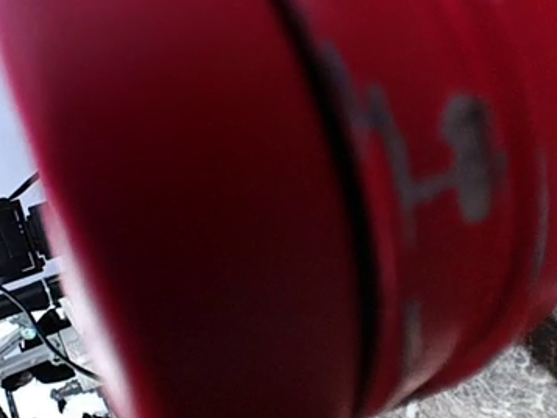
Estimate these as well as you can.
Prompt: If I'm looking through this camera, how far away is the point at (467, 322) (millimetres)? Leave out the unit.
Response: 57

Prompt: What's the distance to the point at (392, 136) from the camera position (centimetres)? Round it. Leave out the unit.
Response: 5

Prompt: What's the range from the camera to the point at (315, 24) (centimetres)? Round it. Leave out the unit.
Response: 5

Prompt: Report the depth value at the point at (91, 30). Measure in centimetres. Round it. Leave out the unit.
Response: 4

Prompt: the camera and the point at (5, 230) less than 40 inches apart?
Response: yep

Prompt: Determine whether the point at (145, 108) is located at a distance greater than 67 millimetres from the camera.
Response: nope

